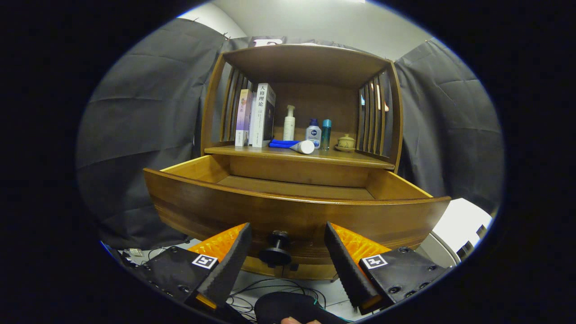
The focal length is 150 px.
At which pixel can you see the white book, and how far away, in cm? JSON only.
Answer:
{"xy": [263, 114], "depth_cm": 46.4}

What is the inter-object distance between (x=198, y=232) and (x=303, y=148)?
0.32 meters

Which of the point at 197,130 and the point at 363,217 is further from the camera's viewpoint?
the point at 197,130

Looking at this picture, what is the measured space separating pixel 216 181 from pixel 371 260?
44.6 centimetres

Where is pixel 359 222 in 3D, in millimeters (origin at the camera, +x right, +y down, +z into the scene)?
(76, 70, 144)

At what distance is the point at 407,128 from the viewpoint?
0.85m

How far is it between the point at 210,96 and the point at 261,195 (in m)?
0.39

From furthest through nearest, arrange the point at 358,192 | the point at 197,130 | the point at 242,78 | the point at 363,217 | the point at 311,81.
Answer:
the point at 197,130, the point at 311,81, the point at 242,78, the point at 358,192, the point at 363,217

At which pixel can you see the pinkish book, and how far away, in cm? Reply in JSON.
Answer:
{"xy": [244, 117], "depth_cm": 46.3}

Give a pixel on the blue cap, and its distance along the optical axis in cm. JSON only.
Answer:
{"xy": [314, 122], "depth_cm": 54.9}

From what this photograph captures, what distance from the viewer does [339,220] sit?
14.5cm

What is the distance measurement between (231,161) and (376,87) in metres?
0.62

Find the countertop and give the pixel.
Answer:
(342, 157)

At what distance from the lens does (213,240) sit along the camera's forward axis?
0.10 metres

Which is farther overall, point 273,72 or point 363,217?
point 273,72

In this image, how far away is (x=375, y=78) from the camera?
0.40 meters

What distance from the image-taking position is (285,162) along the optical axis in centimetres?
45.7

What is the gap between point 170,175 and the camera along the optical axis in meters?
0.16

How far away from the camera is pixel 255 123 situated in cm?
46.8

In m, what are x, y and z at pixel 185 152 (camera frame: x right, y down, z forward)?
(-0.660, -0.108, 0.735)

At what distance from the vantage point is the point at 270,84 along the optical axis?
2.055 ft
